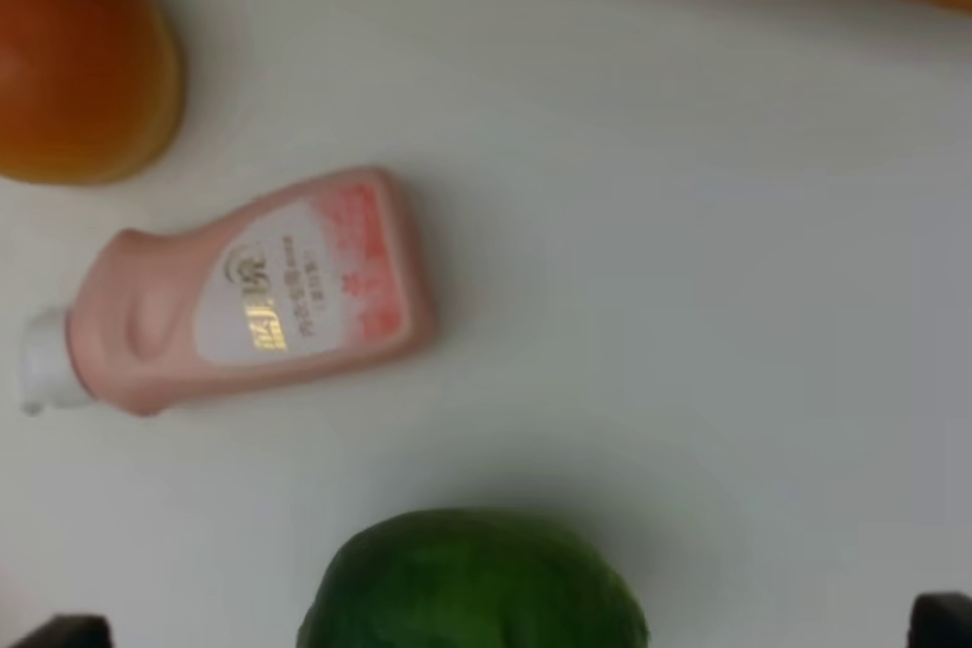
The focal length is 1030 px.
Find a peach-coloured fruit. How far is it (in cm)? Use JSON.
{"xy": [56, 68], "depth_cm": 26.8}
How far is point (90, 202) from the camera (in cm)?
31.2
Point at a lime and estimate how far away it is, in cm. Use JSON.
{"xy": [470, 630], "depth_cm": 24.2}
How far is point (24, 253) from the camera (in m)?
0.313
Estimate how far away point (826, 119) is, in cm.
30.0
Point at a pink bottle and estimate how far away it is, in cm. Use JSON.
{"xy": [250, 297], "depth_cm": 27.8}
